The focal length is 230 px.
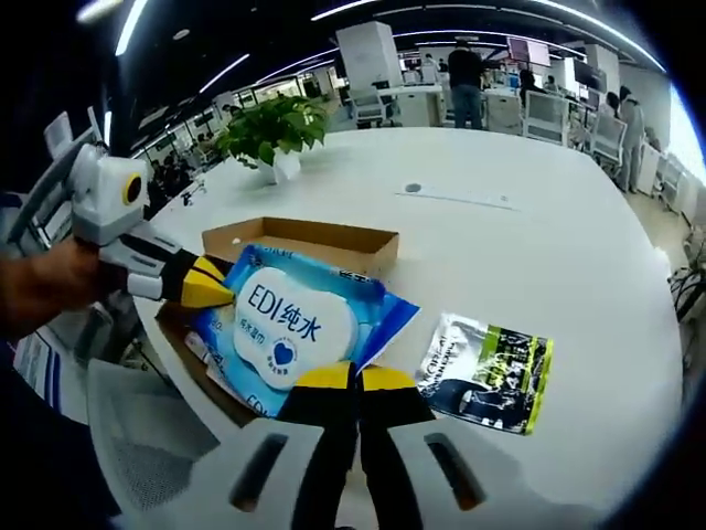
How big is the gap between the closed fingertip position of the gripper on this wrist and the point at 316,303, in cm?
4.7

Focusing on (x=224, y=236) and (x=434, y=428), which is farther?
(x=224, y=236)

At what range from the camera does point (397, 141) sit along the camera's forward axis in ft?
2.570

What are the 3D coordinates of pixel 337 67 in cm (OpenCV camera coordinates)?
(-40.9, -470.9, 421.0)

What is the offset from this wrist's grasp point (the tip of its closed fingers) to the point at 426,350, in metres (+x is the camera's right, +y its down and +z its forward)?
(0.074, 0.050, 0.122)

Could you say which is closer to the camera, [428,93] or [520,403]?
[520,403]

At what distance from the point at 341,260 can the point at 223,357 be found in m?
0.240

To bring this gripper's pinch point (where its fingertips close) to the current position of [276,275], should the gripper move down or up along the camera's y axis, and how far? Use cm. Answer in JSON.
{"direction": "up", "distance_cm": 4.5}

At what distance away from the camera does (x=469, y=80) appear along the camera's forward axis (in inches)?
66.92

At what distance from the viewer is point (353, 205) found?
51.0 cm

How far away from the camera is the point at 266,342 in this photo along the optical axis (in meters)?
0.141

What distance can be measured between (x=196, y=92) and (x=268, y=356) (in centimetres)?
744.3

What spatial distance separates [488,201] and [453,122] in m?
2.740

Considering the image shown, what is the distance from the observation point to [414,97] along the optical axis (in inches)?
94.20

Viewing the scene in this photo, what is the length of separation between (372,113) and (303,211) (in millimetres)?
3061

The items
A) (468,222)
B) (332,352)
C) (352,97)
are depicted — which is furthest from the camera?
(352,97)

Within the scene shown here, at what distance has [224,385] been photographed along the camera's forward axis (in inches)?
7.83

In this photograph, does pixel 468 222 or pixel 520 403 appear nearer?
pixel 520 403

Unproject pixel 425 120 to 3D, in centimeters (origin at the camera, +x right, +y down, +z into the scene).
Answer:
(94.2, -184.9, 256.3)

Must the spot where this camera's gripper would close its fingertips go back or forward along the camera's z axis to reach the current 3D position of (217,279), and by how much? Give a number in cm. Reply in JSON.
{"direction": "forward", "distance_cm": 5.7}

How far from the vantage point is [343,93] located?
463.5 cm

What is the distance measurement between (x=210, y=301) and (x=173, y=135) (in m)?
7.188

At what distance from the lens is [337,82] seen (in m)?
4.503

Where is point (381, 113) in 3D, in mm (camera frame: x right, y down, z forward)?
(384, -2079, 2780)

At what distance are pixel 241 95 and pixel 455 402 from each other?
24.607 feet

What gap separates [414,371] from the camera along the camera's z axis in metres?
0.235

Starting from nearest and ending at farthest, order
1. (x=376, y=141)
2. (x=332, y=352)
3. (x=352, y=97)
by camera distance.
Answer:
(x=332, y=352), (x=376, y=141), (x=352, y=97)
